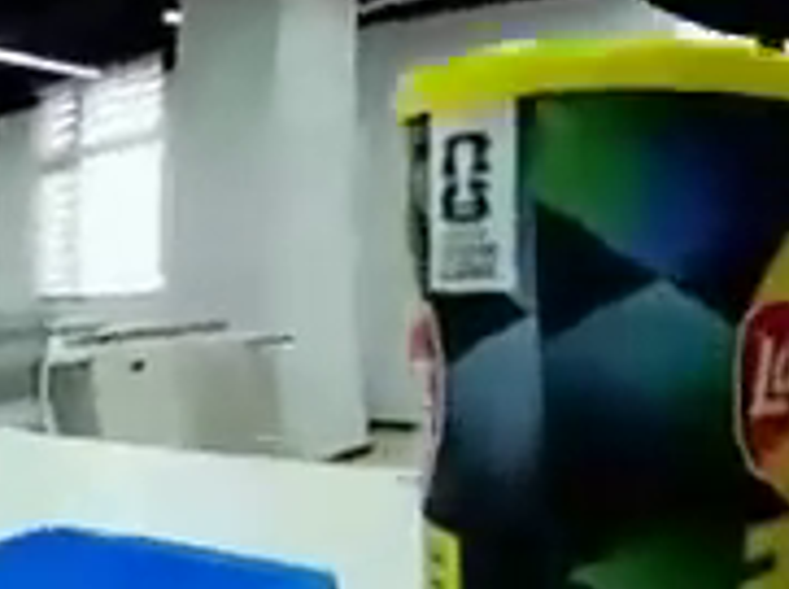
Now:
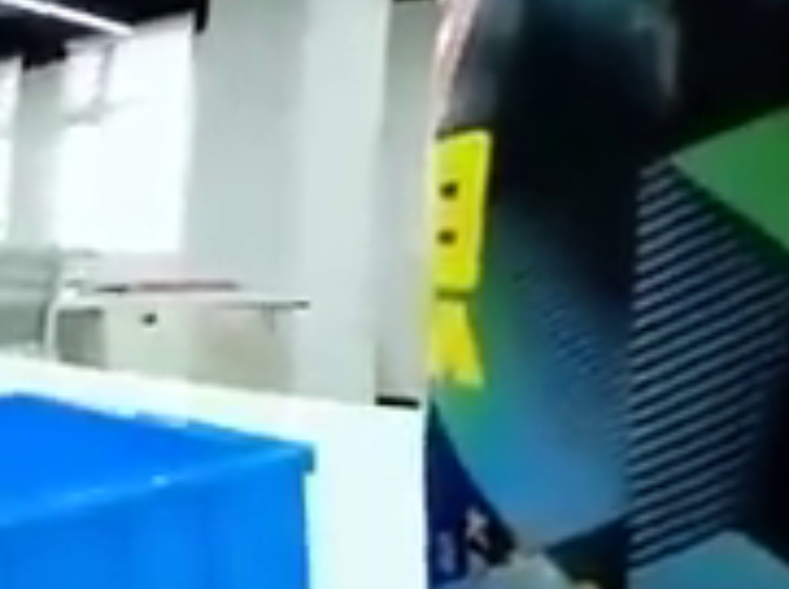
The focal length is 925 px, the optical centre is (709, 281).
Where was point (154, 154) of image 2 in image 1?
[132, 196]
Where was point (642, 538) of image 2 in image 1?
out of view
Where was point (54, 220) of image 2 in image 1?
[37, 269]
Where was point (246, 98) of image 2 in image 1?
[219, 135]
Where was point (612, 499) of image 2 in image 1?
out of view
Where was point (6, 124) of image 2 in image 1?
out of view
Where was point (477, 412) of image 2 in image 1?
out of view
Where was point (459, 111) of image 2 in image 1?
[437, 524]
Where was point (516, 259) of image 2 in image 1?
out of view
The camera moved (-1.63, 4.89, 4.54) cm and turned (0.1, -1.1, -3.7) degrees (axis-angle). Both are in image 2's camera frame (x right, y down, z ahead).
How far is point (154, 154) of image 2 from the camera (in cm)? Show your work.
In image 1: (132, 196)
Lens distortion: too large to triangulate
Estimated depth ≈ 486.7 cm
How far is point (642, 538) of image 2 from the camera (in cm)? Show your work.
In image 1: out of view, so can't triangulate
Estimated depth ≈ 7.4 cm
